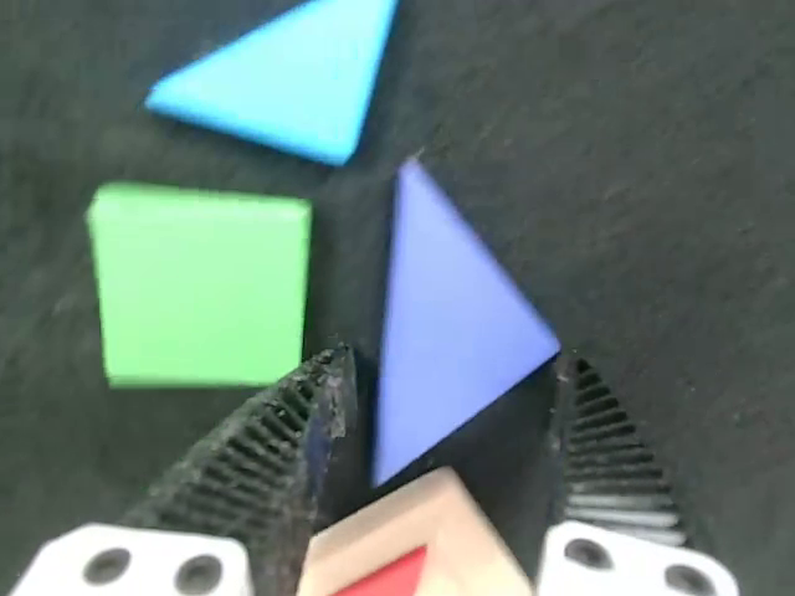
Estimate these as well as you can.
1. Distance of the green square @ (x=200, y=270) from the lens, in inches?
Somewhere near 4.2 inches.
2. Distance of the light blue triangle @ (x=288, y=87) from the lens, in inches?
Somewhere near 3.9 inches.
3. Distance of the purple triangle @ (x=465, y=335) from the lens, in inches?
Somewhere near 4.8 inches.
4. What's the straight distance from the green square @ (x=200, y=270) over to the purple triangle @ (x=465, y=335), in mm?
Looks like 55 millimetres.
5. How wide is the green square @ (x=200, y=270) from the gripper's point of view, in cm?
It's about 3.8 centimetres across.
